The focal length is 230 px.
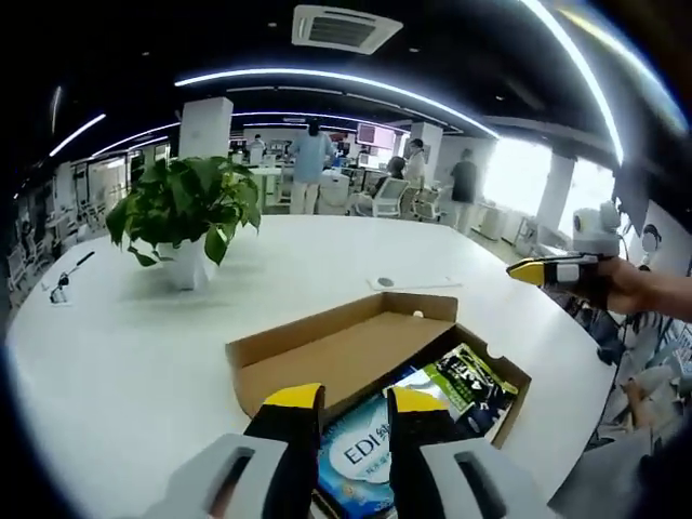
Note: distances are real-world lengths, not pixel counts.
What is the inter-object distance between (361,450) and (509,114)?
4.915 meters

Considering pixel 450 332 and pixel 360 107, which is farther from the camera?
pixel 360 107

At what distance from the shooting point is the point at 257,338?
284 mm

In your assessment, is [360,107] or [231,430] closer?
[231,430]

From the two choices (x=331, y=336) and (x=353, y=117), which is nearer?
(x=331, y=336)

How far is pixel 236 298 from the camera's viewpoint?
16.69 inches

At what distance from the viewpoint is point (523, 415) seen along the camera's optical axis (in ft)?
0.832

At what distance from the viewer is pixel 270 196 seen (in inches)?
112.34

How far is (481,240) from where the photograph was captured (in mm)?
3607

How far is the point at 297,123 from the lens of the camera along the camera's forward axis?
16.120 feet

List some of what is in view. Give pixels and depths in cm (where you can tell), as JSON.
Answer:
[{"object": "potted plant", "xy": [180, 217]}, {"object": "blue-and-white pouch", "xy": [362, 460], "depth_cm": 17.7}, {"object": "shoe box", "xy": [378, 351], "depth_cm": 27.7}, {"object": "white table", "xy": [130, 357]}]

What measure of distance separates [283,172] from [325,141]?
25.76 inches

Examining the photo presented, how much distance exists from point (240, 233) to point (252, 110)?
5.553 m

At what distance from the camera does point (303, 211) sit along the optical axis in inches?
102.32

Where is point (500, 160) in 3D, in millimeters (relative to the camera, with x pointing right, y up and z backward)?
(3080, 2548, -3644)

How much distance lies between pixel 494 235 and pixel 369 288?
4.220 m

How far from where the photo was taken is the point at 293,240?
713mm

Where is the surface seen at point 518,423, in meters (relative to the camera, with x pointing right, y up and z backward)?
(0.264, -0.232, -0.242)
